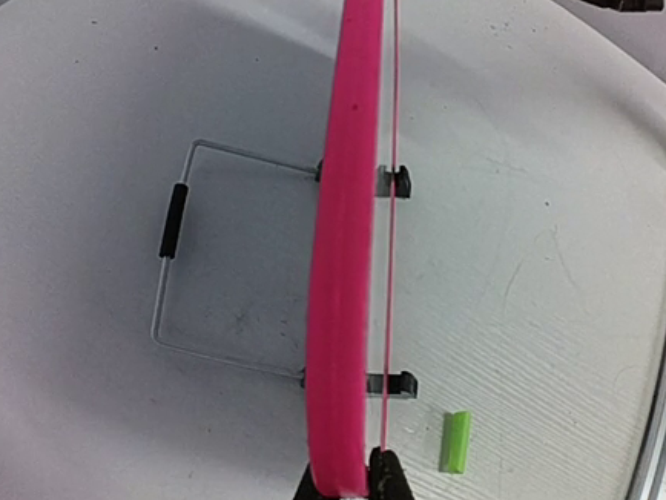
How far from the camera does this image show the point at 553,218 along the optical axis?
43.6 cm

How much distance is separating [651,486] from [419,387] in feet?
0.714

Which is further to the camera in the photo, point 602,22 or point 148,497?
point 602,22

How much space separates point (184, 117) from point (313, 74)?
124 mm

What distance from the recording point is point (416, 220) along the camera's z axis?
40.1cm

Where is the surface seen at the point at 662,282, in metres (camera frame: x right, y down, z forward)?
(0.318, 0.038, 0.437)

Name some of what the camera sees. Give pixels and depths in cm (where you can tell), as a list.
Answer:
- green cap (456, 439): 32.4 cm
- wire stand (174, 223)

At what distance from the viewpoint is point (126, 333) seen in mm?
313

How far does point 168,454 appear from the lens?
0.288 m

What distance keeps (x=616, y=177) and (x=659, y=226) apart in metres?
0.070

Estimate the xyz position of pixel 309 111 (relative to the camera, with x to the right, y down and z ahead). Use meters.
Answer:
(-0.020, -0.115, 0.425)

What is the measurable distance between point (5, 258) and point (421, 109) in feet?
1.190

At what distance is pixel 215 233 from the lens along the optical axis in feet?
1.175

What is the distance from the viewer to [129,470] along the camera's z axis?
27.8cm

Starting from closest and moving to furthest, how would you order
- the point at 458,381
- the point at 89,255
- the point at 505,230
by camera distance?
the point at 89,255
the point at 458,381
the point at 505,230

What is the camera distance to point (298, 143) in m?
0.407

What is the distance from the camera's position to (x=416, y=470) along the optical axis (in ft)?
1.043
